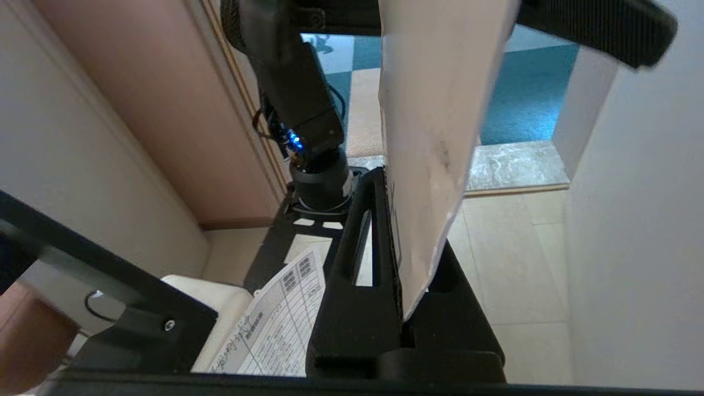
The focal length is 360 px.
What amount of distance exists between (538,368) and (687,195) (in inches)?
21.51

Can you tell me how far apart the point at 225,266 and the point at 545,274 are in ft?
3.272

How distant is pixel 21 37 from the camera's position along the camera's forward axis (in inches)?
26.78

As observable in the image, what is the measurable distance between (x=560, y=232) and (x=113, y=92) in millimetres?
1251

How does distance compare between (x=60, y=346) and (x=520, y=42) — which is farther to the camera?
(x=520, y=42)

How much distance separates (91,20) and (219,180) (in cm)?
47.9

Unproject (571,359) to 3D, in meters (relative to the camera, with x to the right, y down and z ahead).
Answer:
(0.517, 0.377, 0.833)

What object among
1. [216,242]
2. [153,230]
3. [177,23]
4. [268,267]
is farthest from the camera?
[216,242]

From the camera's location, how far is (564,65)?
1.596 metres

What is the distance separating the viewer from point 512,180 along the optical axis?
121.0 centimetres

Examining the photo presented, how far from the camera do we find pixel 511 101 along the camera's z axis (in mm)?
1497

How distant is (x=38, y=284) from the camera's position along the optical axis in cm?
66.4

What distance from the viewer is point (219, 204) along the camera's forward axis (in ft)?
3.729

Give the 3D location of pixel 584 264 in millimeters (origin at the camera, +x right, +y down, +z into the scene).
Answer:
(550, 153, 839)

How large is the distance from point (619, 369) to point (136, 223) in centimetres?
110.6

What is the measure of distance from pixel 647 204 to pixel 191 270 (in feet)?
3.886

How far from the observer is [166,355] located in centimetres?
18.1

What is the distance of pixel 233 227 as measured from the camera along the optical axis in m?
1.236

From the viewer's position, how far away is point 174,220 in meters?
1.067

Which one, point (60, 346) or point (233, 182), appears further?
point (233, 182)

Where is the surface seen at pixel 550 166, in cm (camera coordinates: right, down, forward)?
(68.0, -11.9, 122.0)

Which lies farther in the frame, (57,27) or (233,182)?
(233,182)

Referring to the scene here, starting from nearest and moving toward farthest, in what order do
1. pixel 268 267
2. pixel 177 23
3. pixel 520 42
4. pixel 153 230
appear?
1. pixel 268 267
2. pixel 177 23
3. pixel 153 230
4. pixel 520 42
